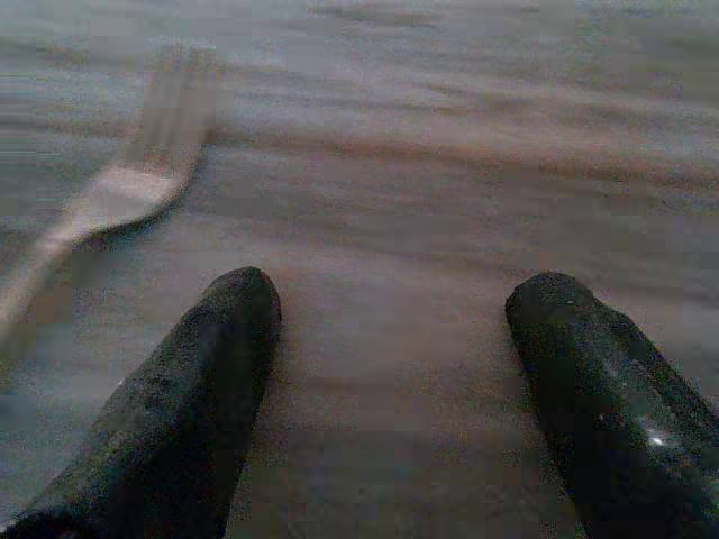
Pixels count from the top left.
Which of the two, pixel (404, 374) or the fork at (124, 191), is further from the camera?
the fork at (124, 191)

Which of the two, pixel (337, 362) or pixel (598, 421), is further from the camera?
pixel (337, 362)

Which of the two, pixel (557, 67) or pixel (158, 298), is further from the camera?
pixel (557, 67)

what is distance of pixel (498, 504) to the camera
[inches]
about 3.0 inches

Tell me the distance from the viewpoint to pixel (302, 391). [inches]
about 3.5 inches

